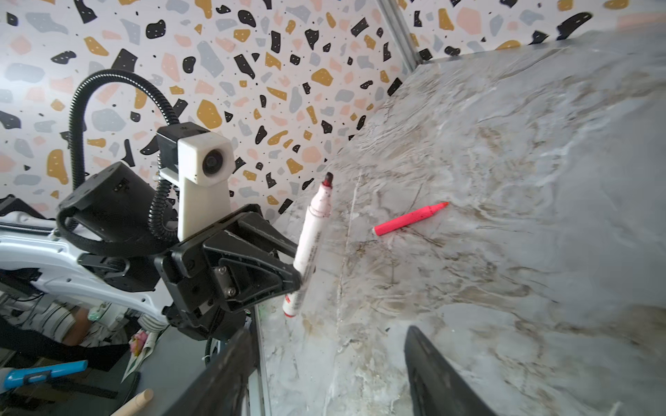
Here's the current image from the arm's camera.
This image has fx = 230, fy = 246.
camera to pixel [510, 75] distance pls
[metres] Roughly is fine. 0.42
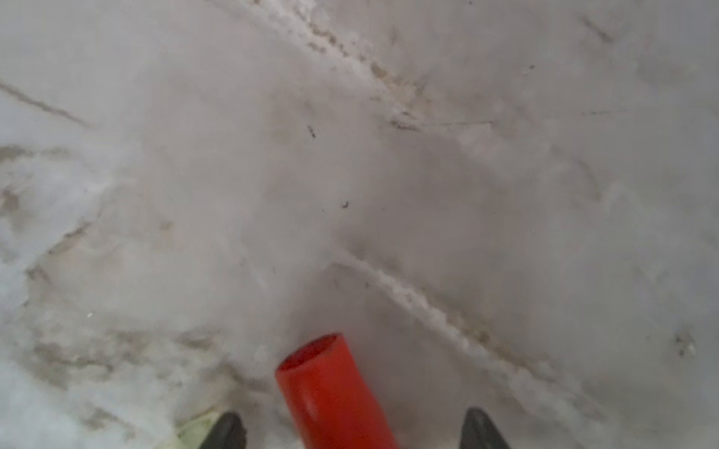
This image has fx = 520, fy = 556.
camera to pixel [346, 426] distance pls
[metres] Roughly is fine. 0.11
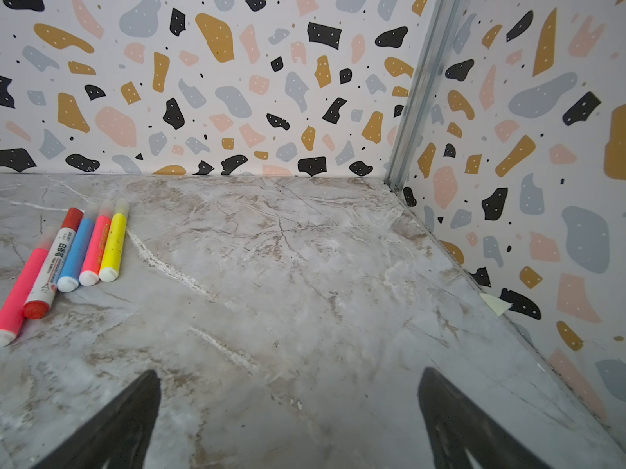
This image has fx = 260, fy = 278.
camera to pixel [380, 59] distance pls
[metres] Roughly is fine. 0.44
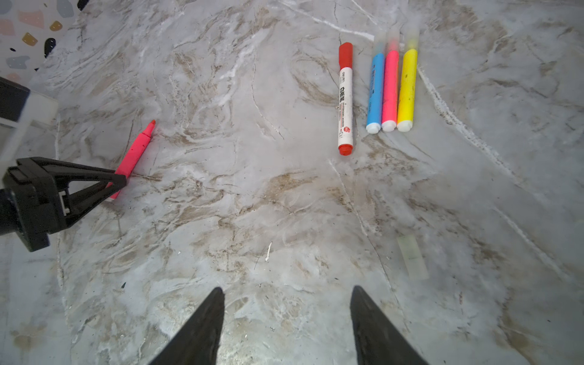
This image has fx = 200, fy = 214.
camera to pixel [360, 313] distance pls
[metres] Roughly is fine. 0.08
